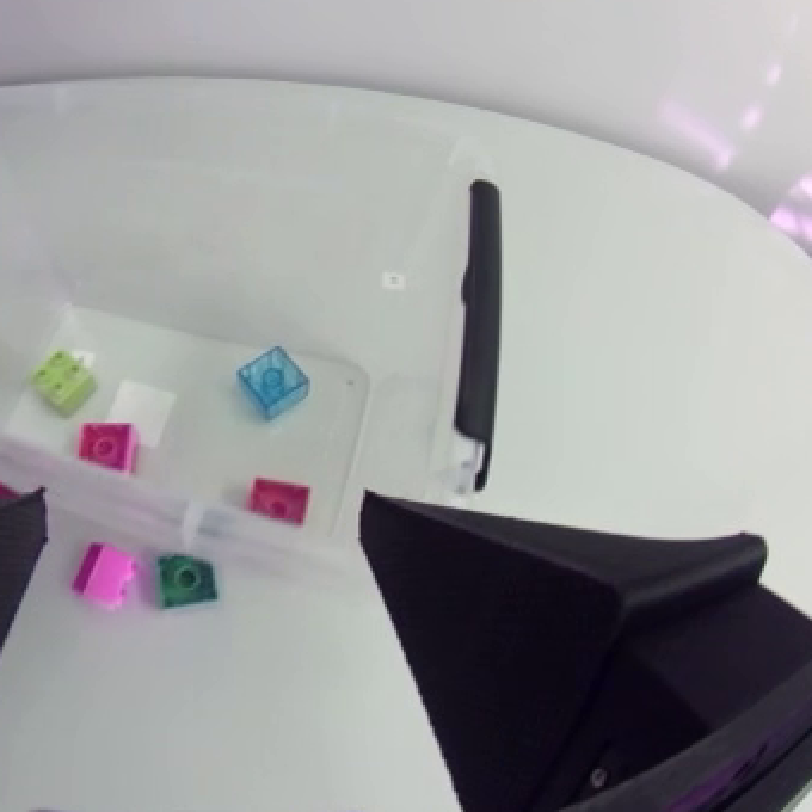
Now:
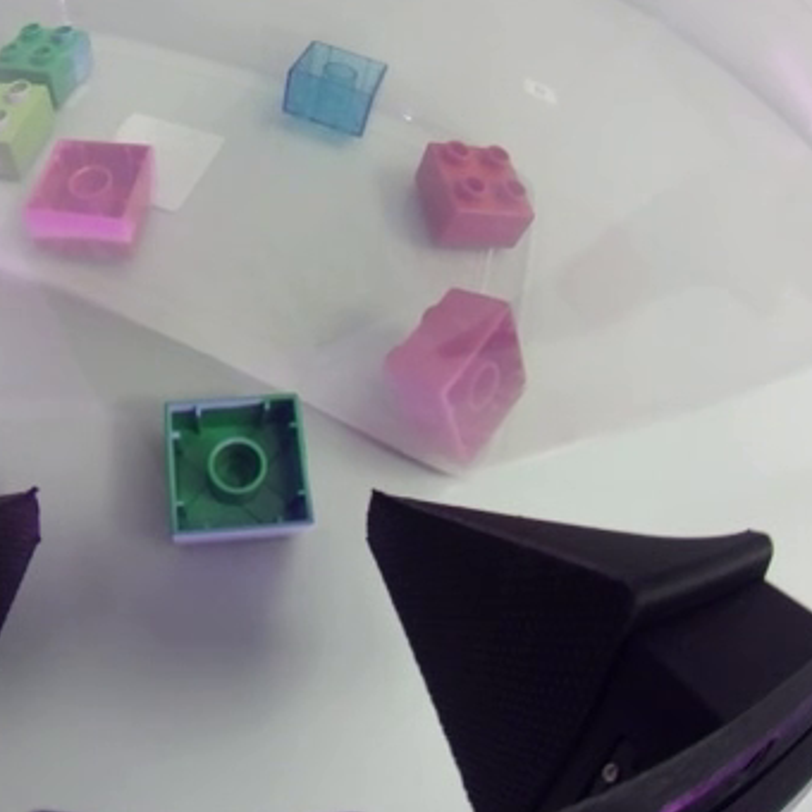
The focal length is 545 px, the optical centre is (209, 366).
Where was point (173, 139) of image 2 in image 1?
[148, 398]
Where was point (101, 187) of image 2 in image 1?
[110, 451]
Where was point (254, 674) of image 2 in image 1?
[210, 671]
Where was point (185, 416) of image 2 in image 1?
[164, 563]
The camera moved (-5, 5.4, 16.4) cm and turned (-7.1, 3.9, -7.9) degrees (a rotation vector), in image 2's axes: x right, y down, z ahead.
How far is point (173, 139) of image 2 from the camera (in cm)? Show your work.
Match in image 1: (148, 398)
Lens distortion: too large to triangulate
Estimated depth ≈ 18.8 cm
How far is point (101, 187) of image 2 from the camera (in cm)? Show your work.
Match in image 1: (110, 451)
Lens distortion: too large to triangulate
Estimated depth ≈ 15.1 cm
